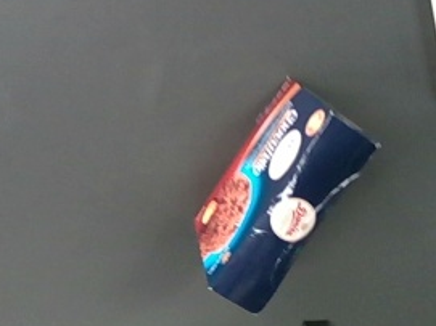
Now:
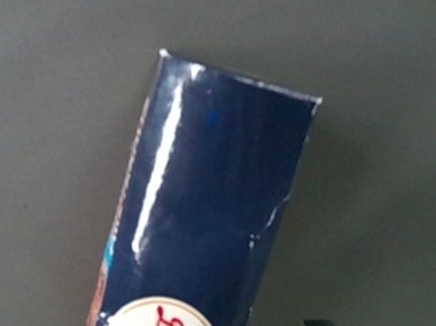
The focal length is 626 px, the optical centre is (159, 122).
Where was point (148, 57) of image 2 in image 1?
[286, 80]
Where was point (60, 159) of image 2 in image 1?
[226, 117]
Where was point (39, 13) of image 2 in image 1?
[240, 44]
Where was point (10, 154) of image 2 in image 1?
[203, 109]
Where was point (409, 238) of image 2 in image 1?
[378, 198]
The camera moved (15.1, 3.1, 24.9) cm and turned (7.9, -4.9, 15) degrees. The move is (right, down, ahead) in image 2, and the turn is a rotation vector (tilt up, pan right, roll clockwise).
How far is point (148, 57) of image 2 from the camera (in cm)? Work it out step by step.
In image 1: (286, 80)
Lens distortion: small
Without the rotation = (286, 80) rotated by (-7.9, 4.9, -15) degrees = (338, 126)
Parallax in x = 338 - 148 = 190 px
Pixels from centre = 338 - 159 = 179 px
Depth = (focal length * move right - pixels from centre * move ahead) / parallax = (626 * 15.1 - 179 * 24.9) / 190 = (9452.6 - 4457.1) / 190 = 4995.5 / 190 = 26.3 cm
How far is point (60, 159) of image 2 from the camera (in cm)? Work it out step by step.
In image 1: (226, 117)
Lens distortion: small
Without the rotation = (226, 117) rotated by (-7.9, 4.9, -15) degrees = (289, 179)
Parallax in x = 289 - 60 = 229 px
Pixels from centre = 289 - 159 = 130 px
Depth = (focal length * move right - pixels from centre * move ahead) / parallax = (626 * 15.1 - 130 * 24.9) / 229 = (9452.6 - 3237) / 229 = 6215.6 / 229 = 27.1 cm
